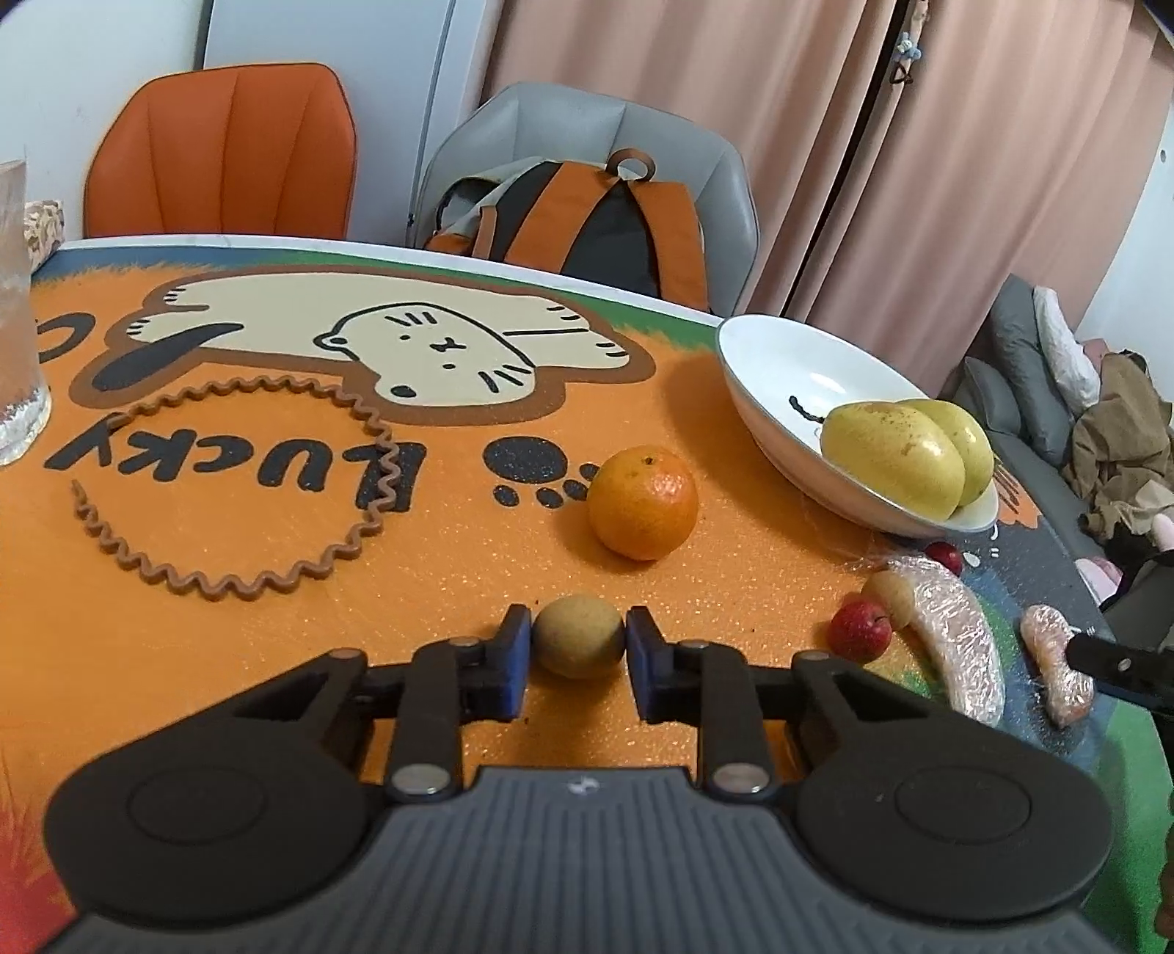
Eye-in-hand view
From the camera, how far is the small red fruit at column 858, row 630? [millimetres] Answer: 185 mm
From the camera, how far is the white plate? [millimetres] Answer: 339 mm
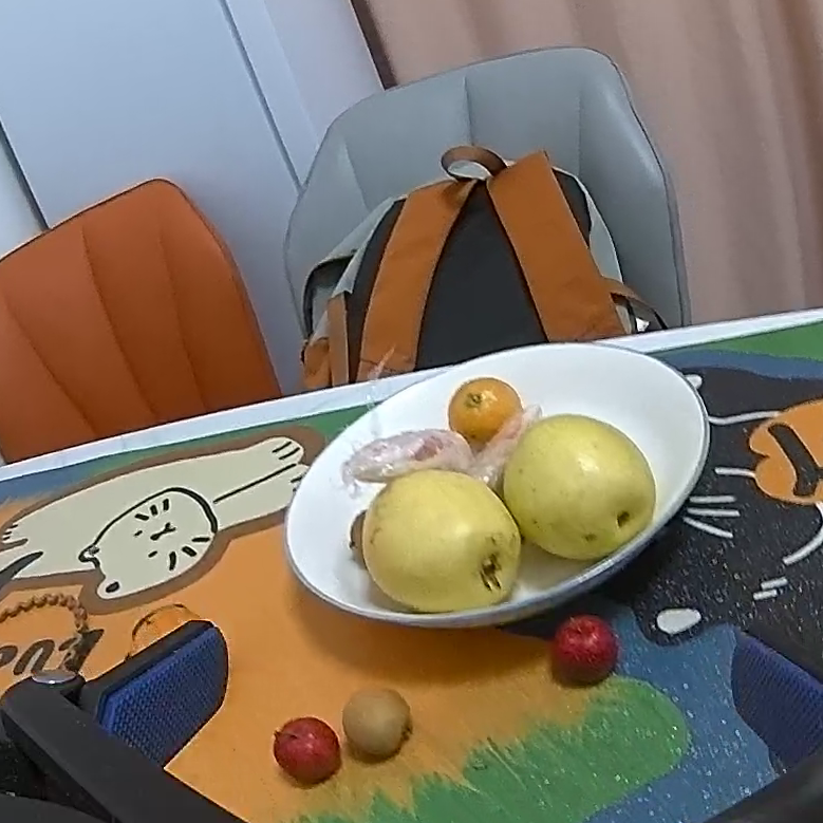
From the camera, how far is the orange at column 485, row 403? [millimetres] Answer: 416 mm
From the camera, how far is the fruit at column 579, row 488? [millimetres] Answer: 302 mm
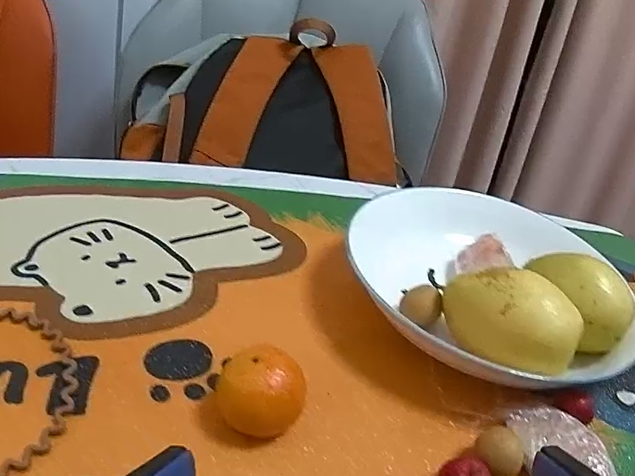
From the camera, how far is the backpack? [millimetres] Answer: 662 mm
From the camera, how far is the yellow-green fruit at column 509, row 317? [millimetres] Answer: 285 mm
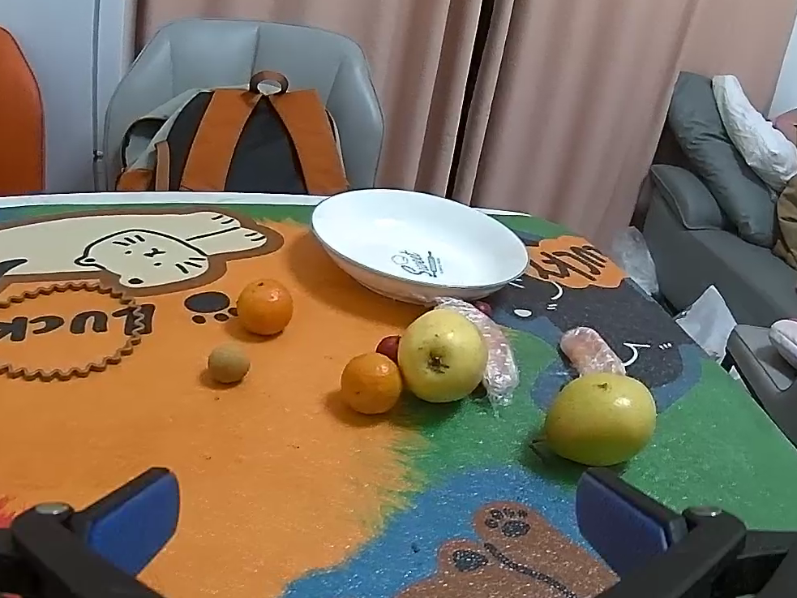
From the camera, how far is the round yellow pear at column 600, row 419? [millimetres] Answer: 355 mm
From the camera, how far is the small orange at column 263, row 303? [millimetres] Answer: 431 mm
